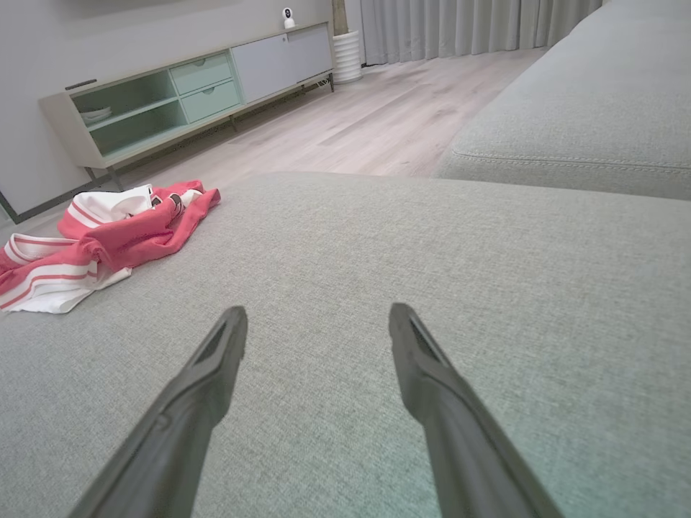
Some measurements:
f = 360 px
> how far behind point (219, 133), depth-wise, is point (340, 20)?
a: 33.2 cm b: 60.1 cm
b: 60.1 cm
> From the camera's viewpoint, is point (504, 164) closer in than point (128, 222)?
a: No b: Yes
a: No
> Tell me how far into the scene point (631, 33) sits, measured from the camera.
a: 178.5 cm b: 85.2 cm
b: 85.2 cm
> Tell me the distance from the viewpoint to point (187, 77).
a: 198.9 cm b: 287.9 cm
a: 198.9 cm
